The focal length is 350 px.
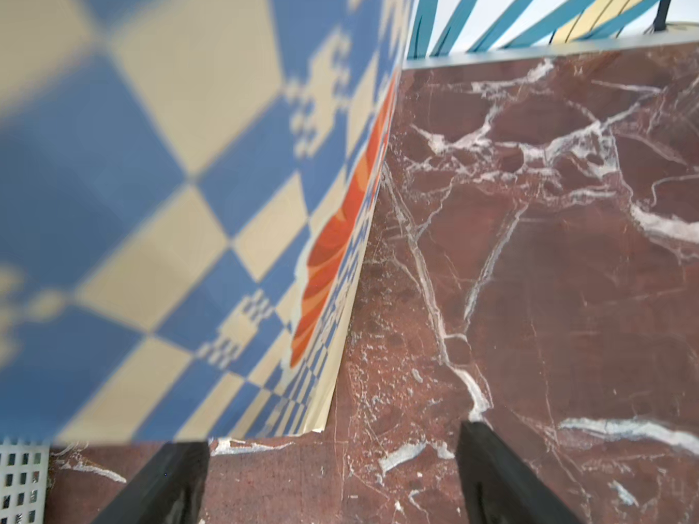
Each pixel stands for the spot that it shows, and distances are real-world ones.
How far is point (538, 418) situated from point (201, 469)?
0.235m

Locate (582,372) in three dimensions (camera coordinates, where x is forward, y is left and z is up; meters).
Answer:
(0.260, -0.163, -0.071)

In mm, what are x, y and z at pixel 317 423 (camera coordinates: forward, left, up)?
(246, 23, -103)

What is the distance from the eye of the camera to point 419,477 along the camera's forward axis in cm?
24.2

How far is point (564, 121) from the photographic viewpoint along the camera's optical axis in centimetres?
33.8

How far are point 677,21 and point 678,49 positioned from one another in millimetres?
58

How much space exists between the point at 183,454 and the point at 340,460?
188 millimetres

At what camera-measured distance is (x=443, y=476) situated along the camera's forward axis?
242mm

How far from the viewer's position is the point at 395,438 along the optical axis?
251mm

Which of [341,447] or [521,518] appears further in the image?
[341,447]

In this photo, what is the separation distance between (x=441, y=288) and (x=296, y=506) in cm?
17.8

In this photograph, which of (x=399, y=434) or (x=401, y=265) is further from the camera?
(x=401, y=265)

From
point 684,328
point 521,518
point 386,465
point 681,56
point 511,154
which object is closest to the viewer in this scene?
point 521,518

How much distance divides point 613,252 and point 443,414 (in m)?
0.182

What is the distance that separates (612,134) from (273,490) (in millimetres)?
398

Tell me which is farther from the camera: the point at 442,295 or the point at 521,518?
the point at 442,295

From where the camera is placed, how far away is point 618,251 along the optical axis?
11.39 inches

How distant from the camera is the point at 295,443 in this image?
253 millimetres

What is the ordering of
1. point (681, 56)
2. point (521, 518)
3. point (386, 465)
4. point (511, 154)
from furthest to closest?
point (681, 56) > point (511, 154) > point (386, 465) > point (521, 518)

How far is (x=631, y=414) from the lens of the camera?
250 millimetres

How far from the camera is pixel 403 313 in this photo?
0.282m

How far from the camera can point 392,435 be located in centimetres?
25.2

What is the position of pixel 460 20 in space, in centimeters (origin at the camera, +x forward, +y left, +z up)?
(37.1, -11.9, 24.5)
